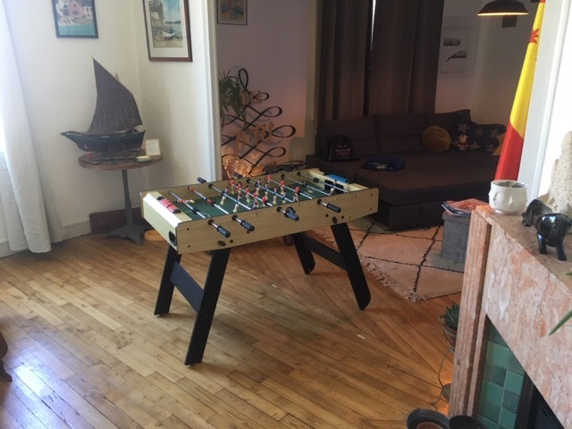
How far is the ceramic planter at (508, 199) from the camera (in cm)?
145.7
